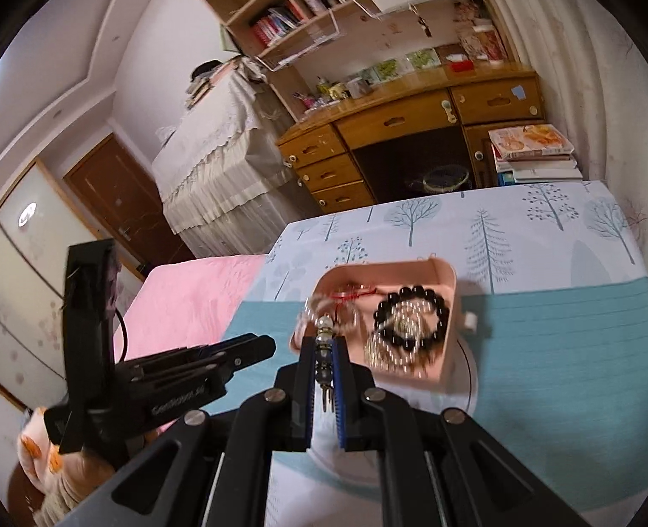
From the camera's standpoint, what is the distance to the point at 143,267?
8.166 feet

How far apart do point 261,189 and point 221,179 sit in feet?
1.006

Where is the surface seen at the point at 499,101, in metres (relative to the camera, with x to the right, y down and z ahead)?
(0.600, -0.566, 0.606)

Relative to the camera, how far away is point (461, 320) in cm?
21.8

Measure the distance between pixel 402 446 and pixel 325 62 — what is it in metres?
1.660

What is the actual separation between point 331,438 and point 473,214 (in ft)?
1.142

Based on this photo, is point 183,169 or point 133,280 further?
point 133,280

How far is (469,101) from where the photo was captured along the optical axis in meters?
0.669

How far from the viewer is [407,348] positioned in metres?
0.237

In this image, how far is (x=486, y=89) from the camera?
23.67 inches

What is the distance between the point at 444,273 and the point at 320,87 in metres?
1.451

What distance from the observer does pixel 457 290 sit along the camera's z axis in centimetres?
22.5

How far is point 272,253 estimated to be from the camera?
55.8 cm

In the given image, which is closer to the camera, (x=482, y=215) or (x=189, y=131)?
(x=482, y=215)

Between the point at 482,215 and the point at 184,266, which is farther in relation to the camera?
the point at 184,266

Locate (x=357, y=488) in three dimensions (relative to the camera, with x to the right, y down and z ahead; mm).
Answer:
(33, 213, 176)

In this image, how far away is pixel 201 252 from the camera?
2219 mm

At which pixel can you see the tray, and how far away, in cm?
[455, 323], 21.7 cm
